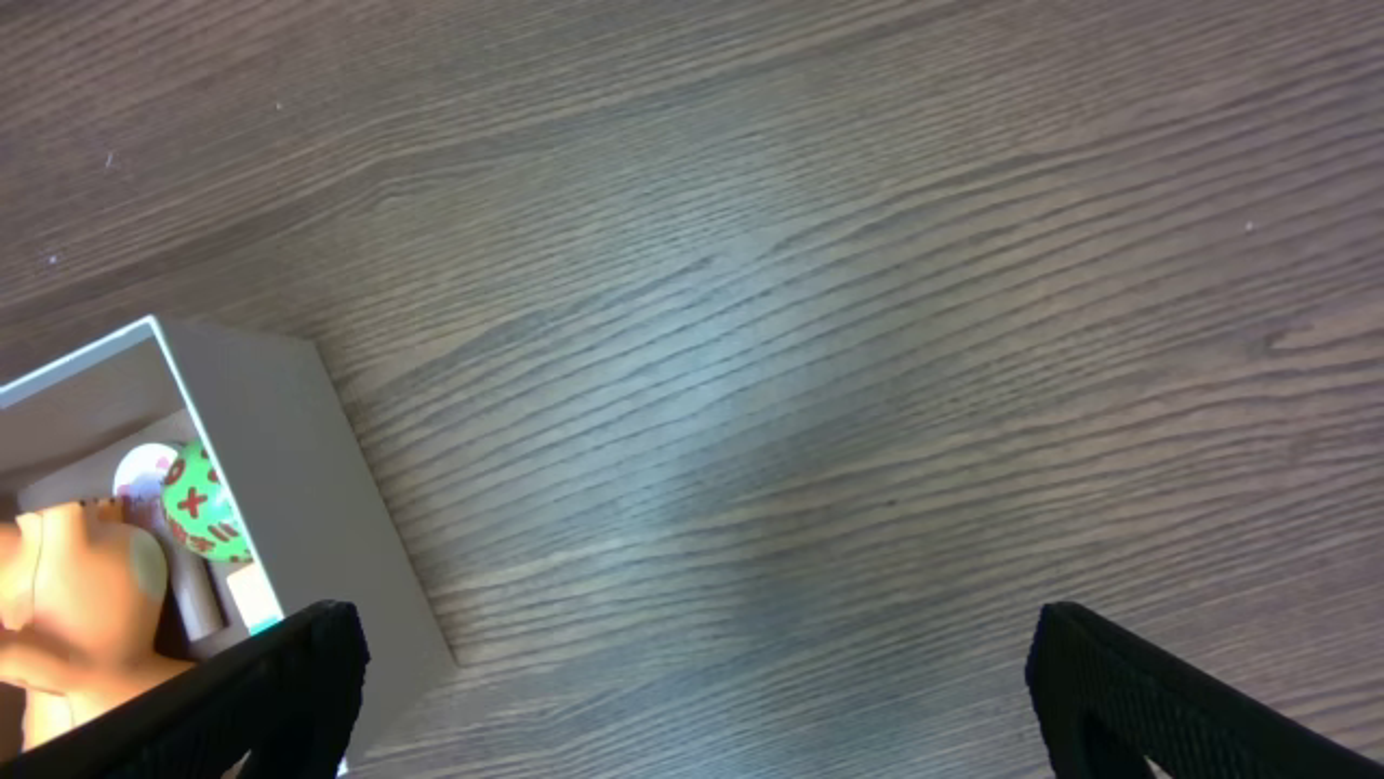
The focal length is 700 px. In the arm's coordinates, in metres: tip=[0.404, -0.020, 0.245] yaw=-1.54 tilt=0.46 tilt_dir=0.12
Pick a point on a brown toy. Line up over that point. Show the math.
Brown toy: pixel (83, 570)
Going straight down, the gripper lands at: (710, 475)
Gap right in the picture ~ -0.273 m
Gap up in the picture ~ -0.040 m
Picture right, in the arm's axes = (cos(yaw), sin(yaw)) = (cos(-1.54), sin(-1.54)) = (0.031, -1.000)
Picture up, in the arm's axes = (-sin(yaw), cos(yaw)) = (1.000, 0.031)
Move = gap right * picture right + gap up * picture up = -0.273 * (0.031, -1.000) + (-0.040) * (1.000, 0.031) = (-0.048, 0.272) m
Target = tip + move = (0.404, -0.020) + (-0.048, 0.272) = (0.356, 0.252) m
Length of the move = sqrt((-0.048)**2 + 0.272**2) = 0.276 m
Lined up before moving (within 0.02 m)? 0.276 >= 0.02, so no
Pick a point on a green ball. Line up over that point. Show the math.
Green ball: pixel (204, 522)
Going straight down, the gripper lands at: (710, 475)
Gap right in the picture ~ -0.216 m
Gap up in the picture ~ -0.017 m
Picture right, in the arm's axes = (cos(yaw), sin(yaw)) = (cos(-1.54), sin(-1.54)) = (0.031, -1.000)
Picture up, in the arm's axes = (-sin(yaw), cos(yaw)) = (1.000, 0.031)
Move = gap right * picture right + gap up * picture up = -0.216 * (0.031, -1.000) + (-0.017) * (1.000, 0.031) = (-0.024, 0.215) m
Target = tip + move = (0.404, -0.020) + (-0.024, 0.215) = (0.380, 0.195) m
Length of the move = sqrt((-0.024)**2 + 0.215**2) = 0.216 m
Lined up before moving (within 0.02 m)? 0.216 >= 0.02, so no
